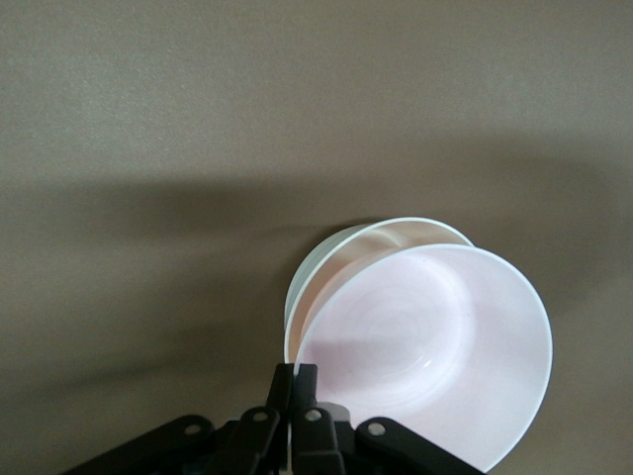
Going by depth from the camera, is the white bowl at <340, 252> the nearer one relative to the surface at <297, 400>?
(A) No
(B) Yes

A

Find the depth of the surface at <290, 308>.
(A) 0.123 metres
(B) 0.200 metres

B

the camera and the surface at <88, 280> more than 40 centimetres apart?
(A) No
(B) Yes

A

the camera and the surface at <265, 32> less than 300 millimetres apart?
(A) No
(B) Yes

B

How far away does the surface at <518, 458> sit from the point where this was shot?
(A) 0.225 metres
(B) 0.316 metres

B

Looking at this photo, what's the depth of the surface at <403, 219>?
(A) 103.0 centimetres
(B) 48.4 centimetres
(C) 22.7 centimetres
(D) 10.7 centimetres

C

